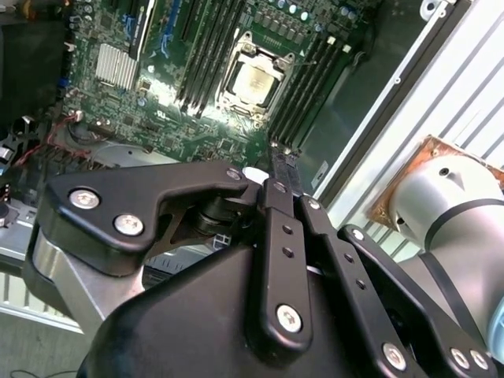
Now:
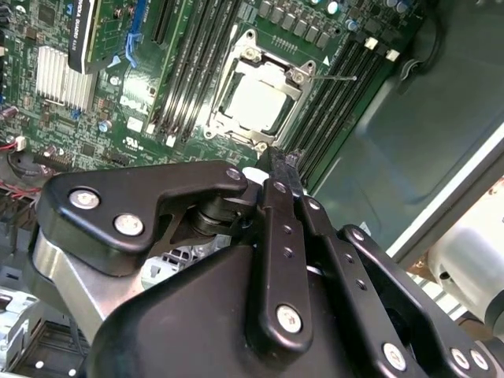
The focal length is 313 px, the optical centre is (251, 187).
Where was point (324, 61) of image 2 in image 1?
[301, 53]
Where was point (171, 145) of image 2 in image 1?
[190, 115]
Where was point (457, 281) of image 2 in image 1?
[410, 225]
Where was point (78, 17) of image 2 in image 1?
[138, 24]
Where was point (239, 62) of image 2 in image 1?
[240, 54]
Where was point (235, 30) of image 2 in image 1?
[237, 32]
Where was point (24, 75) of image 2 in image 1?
[86, 65]
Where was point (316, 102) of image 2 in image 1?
[296, 83]
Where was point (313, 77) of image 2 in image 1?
[293, 64]
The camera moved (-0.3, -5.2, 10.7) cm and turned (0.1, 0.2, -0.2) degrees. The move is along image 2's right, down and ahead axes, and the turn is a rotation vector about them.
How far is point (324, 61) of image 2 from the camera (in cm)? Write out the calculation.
In image 1: (301, 53)
Lens distortion: small
Corrected for the turn = (301, 53) rotated by (-0.1, -0.2, 0.2) degrees = (300, 54)
Disparity in x = 300 − 324 = -24 px
Pixels from centre = 300 − 251 = 49 px
Depth = (focal length × move right − pixels from centre × move ahead) / disparity = (313 × (-0.3) − 49 × 10.7) / (-24) = (-93.9 − 524.3) / (-24) = -618.2 / (-24) = 25.8 cm
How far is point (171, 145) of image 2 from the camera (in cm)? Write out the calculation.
In image 1: (190, 115)
Lens distortion: small
Corrected for the turn = (190, 115) rotated by (-0.1, -0.2, 0.2) degrees = (189, 115)
Disparity in y = 115 − 145 = -30 px
Pixels from centre = 115 − 187 = -72 px
Depth = (focal length × move down − pixels from centre × move ahead) / disparity = (313 × (-5.2) − (-72) × 10.7) / (-30) = (-1627.6 − (-770.4)) / (-30) = -857.2 / (-30) = 28.6 cm
